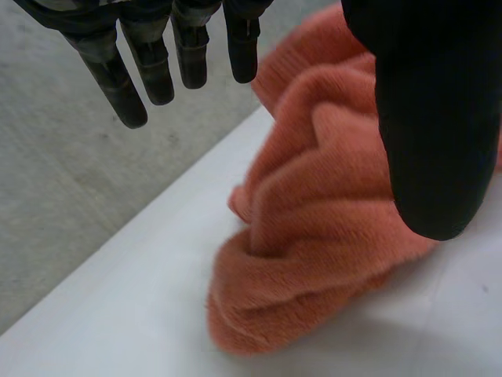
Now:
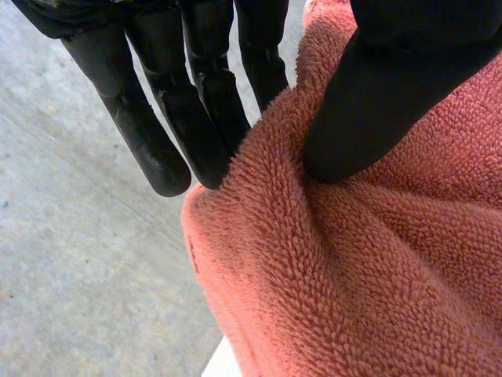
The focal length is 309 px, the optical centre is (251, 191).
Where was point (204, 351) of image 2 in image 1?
[32, 291]
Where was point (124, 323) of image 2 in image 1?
out of view
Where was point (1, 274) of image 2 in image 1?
out of view
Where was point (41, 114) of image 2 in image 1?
out of view
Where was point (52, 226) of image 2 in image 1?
out of view
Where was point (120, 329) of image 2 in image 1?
out of view
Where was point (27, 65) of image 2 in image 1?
out of view
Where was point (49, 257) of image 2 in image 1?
out of view
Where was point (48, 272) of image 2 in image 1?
out of view
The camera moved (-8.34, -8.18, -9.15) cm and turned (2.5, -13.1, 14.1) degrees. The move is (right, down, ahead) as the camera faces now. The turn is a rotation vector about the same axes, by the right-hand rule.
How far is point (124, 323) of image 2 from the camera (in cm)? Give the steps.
In image 1: out of view, so can't triangulate
Estimated depth ≈ 58.3 cm
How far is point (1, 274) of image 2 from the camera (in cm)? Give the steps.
In image 1: out of view, so can't triangulate
Estimated depth ≈ 52.2 cm
